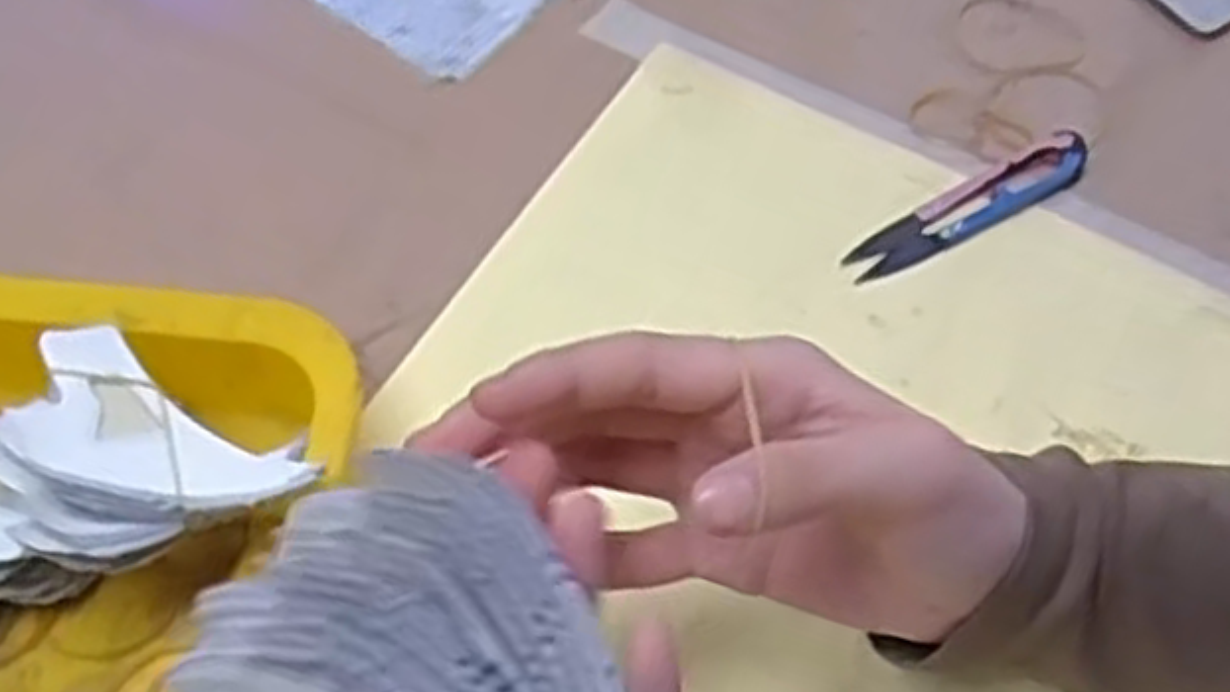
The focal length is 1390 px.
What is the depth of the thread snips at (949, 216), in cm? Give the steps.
Opposite edges: (843, 266), (1084, 140)
Actual size ≈ 10.0 cm
Size in the image = √((1084 - 843)² + (266 - 140)²) = 272 px
Depth = focal length × actual size / size in the image = 1390 × 10.0 / 272 = 51.1 cm
